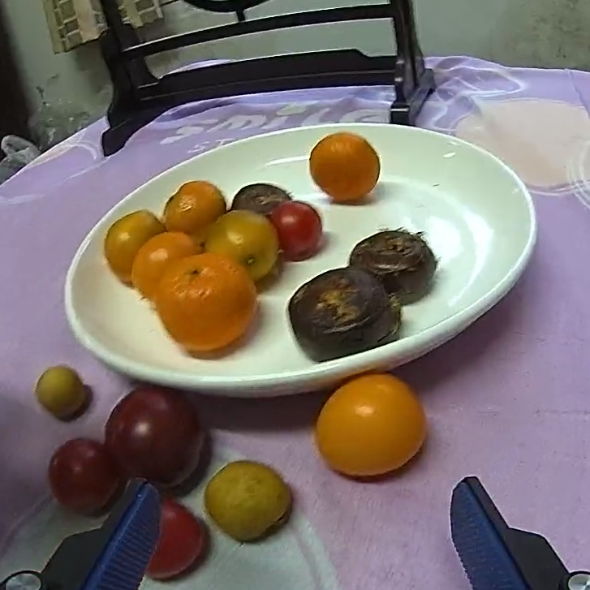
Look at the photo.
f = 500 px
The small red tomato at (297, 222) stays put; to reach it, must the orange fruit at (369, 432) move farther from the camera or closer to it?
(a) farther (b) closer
a

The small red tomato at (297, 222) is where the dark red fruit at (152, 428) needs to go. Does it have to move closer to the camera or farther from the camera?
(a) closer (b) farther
b

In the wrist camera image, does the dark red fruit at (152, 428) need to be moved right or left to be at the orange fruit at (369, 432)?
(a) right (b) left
a

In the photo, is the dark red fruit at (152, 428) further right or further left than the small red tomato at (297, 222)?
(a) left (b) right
a

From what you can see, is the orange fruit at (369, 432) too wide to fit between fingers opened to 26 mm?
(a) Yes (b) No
a

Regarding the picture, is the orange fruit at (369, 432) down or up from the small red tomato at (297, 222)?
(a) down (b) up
a

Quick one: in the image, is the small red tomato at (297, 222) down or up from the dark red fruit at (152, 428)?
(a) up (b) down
a

